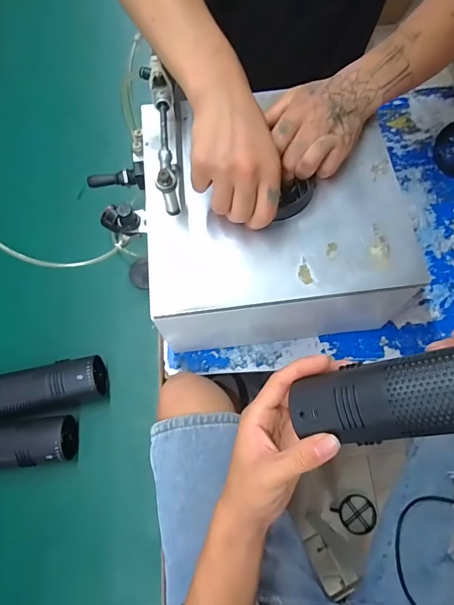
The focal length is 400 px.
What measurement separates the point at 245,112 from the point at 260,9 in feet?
1.34

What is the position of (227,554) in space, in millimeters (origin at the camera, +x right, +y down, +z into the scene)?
(1, 204, 320)

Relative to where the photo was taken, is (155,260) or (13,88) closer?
(155,260)

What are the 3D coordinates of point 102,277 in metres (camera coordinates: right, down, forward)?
(-0.191, -0.038, 0.616)

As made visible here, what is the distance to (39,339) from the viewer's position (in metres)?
0.59

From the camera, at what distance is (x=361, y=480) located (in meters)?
1.17

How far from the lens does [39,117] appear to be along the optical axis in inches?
29.85

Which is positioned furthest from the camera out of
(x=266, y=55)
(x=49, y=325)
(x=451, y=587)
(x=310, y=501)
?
(x=310, y=501)

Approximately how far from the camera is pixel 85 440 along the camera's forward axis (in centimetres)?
51.8

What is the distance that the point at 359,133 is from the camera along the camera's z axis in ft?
1.58

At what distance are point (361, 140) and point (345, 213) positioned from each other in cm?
10.5

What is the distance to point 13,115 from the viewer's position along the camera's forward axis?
0.76 metres

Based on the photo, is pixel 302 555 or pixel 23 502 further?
pixel 23 502

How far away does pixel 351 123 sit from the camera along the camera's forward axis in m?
0.46

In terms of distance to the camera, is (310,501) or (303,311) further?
(310,501)

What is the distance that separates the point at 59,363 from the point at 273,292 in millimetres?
291

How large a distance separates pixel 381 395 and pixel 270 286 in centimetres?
20.2

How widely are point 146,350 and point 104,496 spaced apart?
19.6 cm

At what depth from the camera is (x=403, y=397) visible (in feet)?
0.84

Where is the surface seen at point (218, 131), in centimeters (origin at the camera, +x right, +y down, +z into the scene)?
(-0.8, -16.6, 39.1)

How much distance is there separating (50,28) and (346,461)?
1.33 m

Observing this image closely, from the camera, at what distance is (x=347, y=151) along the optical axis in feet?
1.51

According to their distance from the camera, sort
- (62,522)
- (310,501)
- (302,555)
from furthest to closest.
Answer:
(310,501) → (62,522) → (302,555)
